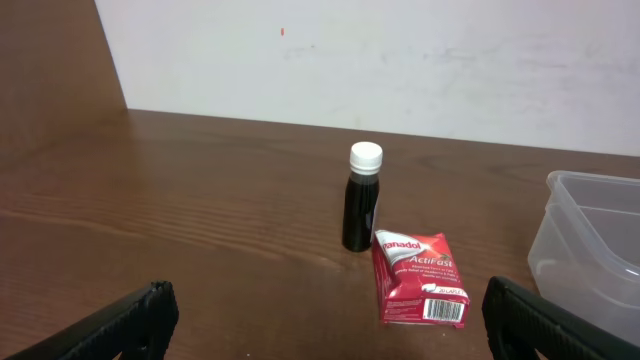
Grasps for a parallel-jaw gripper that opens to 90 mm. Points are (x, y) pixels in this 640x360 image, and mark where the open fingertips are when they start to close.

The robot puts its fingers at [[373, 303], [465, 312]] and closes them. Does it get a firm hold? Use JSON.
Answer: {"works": true}

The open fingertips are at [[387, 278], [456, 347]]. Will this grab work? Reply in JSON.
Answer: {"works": false, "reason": "finger_hits_object"}

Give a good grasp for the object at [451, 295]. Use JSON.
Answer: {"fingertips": [[365, 273], [462, 292]]}

